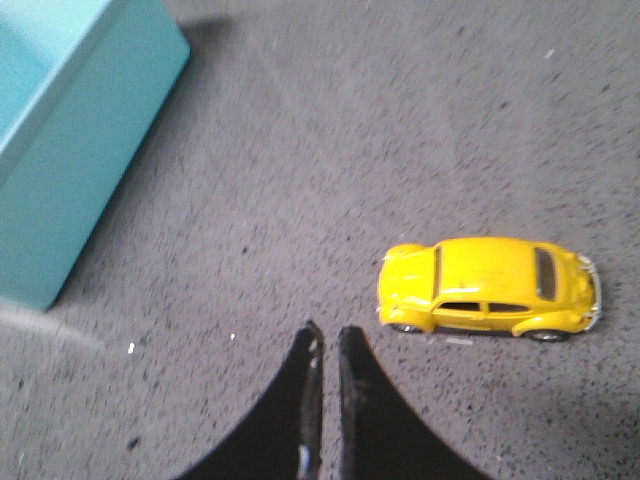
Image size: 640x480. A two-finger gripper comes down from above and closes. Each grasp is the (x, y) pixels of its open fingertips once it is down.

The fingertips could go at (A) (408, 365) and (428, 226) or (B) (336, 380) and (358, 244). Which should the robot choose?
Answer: A

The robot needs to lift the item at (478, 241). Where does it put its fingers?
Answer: [[487, 228], [527, 377]]

